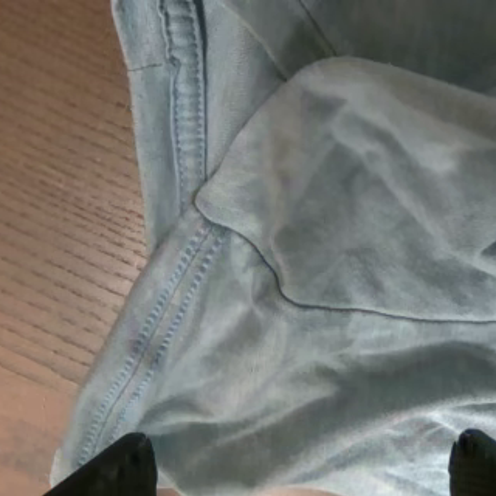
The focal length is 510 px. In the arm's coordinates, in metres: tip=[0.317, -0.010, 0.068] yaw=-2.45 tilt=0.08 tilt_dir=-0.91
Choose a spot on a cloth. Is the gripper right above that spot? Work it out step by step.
Cloth: pixel (470, 200)
Spot straight below the gripper: (301, 303)
Gap right in the picture ~ 0.047 m
Gap up in the picture ~ 0.035 m
Picture right, in the arm's axes = (cos(yaw), sin(yaw)) = (cos(-2.45), sin(-2.45)) = (-0.770, -0.638)
Picture up, in the arm's axes = (-sin(yaw), cos(yaw)) = (0.638, -0.770)
Move = gap right * picture right + gap up * picture up = 0.047 * (-0.770, -0.638) + 0.035 * (0.638, -0.770) = (-0.014, -0.057) m
Goal = tip + move = (0.317, -0.010) + (-0.014, -0.057) = (0.303, -0.067) m
Distance to move = sqrt((-0.014)**2 + (-0.057)**2) = 0.059 m
Lined up (within 0.02 m)? 0.059 >= 0.02, so no
